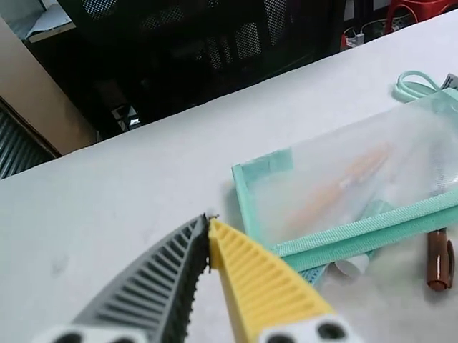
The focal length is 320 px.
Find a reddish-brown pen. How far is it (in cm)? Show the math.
Position in the image: (439, 258)
Edge pixels: (440, 229), (440, 291)
Apparent size = 291 - 229 = 62 px
Real size ~ 4.3 cm
Distance = focal length * real size / apparent size = 320 * 4.3 / 62 = 22.2 cm
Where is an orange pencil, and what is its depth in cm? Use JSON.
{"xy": [343, 179], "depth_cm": 29.3}
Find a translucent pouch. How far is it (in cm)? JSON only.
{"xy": [358, 179], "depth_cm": 28.8}
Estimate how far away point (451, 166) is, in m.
0.27
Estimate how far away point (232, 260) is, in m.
0.11
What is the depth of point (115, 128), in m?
1.61
